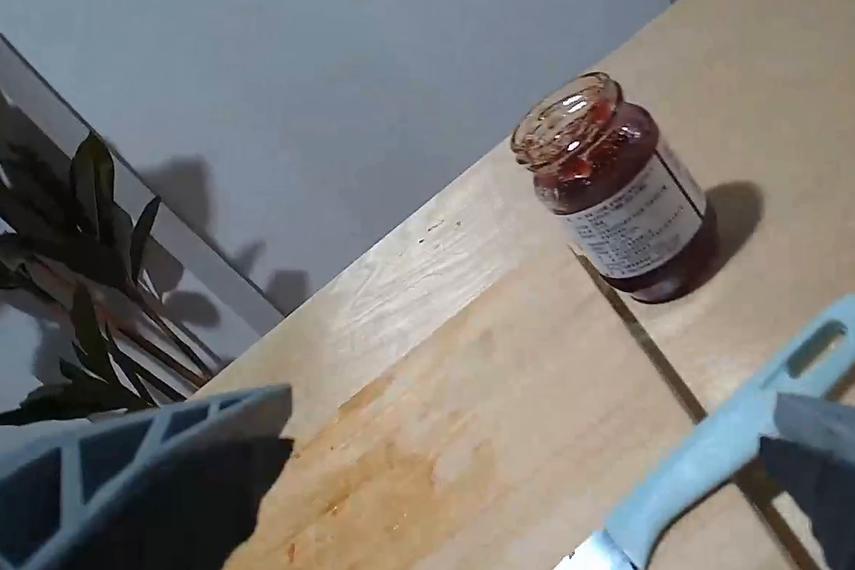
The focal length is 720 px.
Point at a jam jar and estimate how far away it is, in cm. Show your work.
Pixel: (622, 194)
Edges: (552, 94), (687, 291)
Size in the image = sqrt((687 - 552)**2 + (291 - 94)**2) = 239 px
Real size ~ 9.9 cm
Distance = focal length * real size / size in the image = 720 * 9.9 / 239 = 29.8 cm
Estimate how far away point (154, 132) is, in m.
1.738
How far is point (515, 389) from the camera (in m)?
0.295
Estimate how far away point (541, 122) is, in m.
0.294
